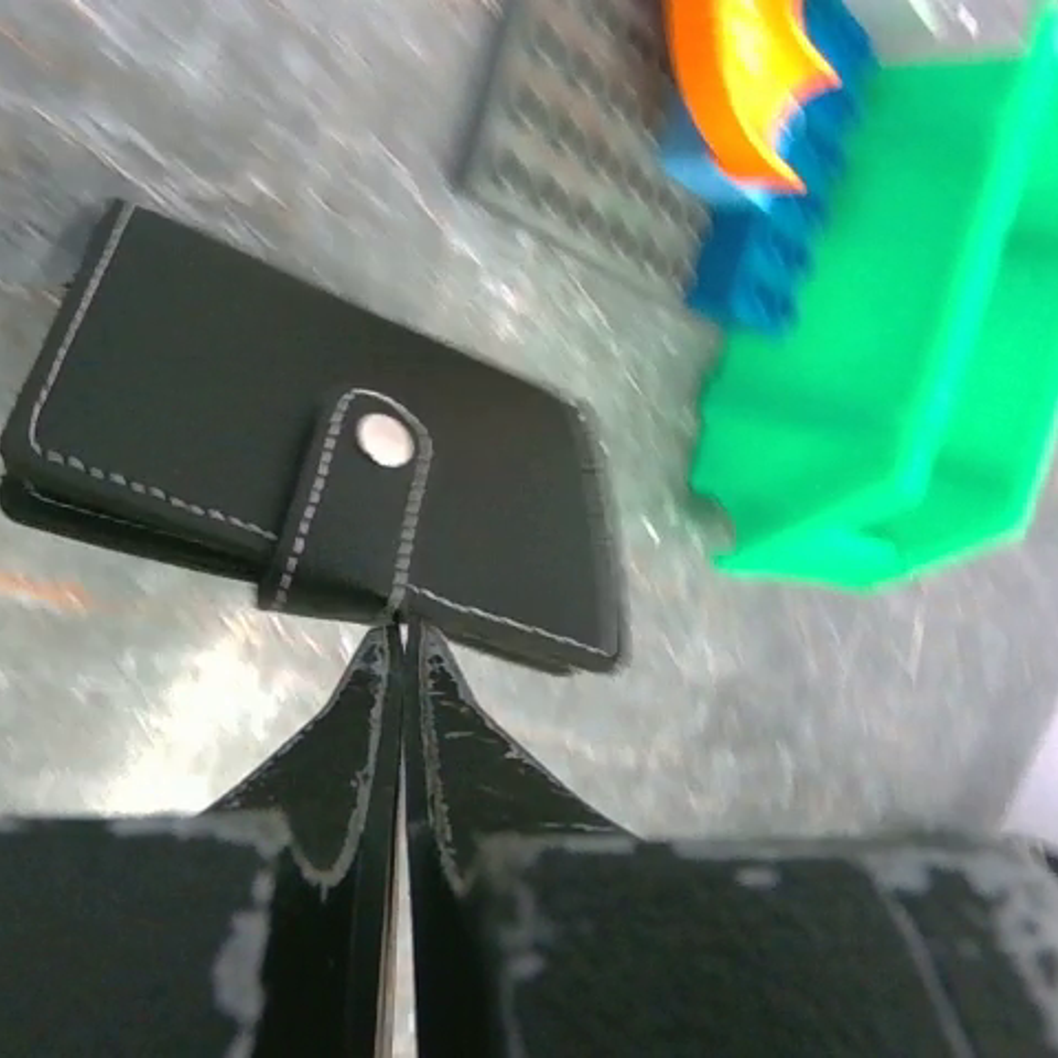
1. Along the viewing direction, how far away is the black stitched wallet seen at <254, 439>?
14.8 cm
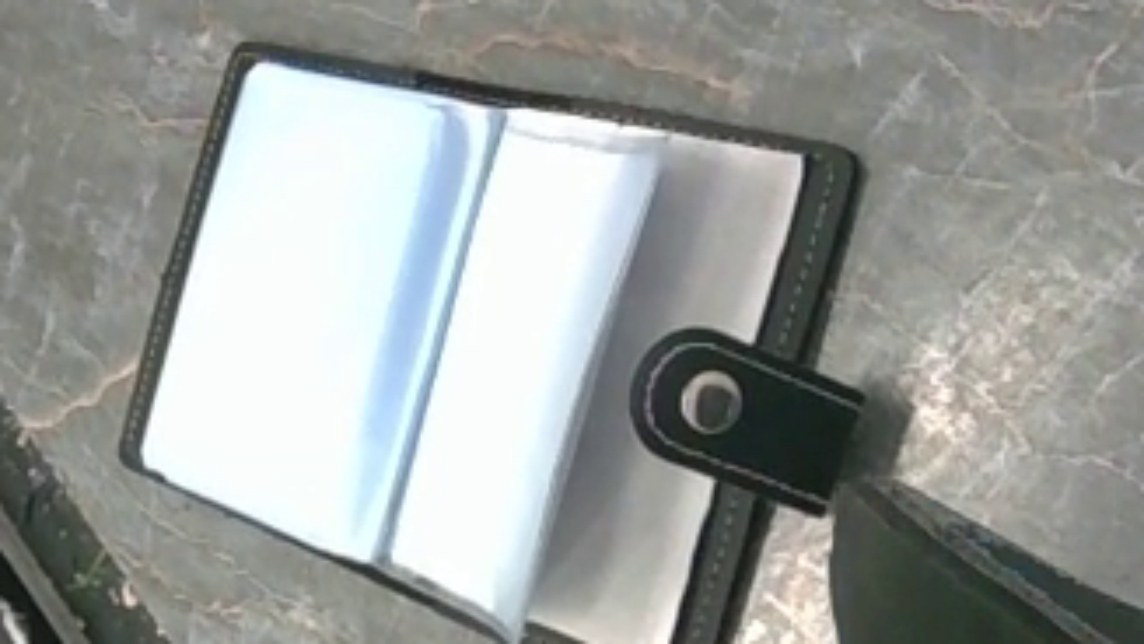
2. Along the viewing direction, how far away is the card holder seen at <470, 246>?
29.9 cm
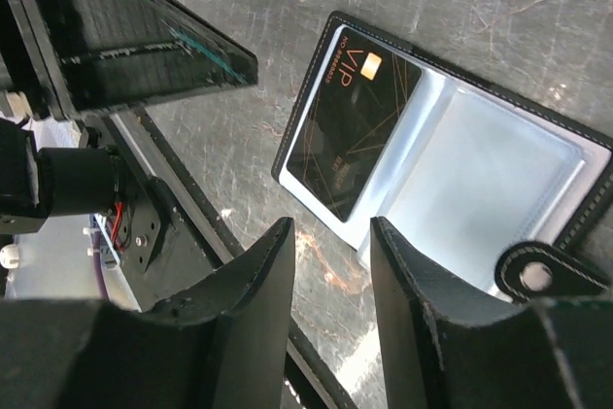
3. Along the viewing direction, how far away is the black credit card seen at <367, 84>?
20.3 cm
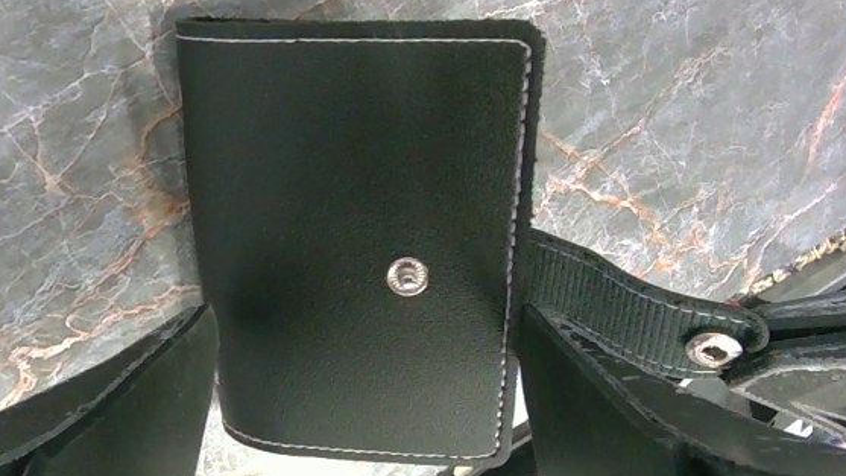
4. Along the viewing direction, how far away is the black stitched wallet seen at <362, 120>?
12.8 cm
